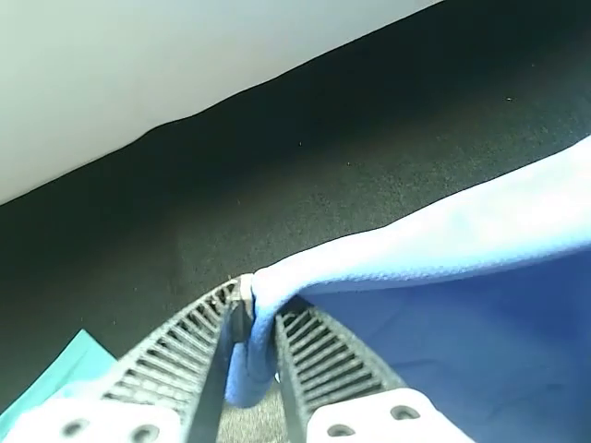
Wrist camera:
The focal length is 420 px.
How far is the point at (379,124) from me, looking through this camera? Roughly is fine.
34 centimetres
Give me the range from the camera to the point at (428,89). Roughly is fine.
34 centimetres
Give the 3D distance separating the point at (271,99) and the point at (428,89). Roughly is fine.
13 centimetres
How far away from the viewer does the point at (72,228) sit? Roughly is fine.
39 centimetres
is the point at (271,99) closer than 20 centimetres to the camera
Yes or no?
no
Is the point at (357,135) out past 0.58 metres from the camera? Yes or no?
no
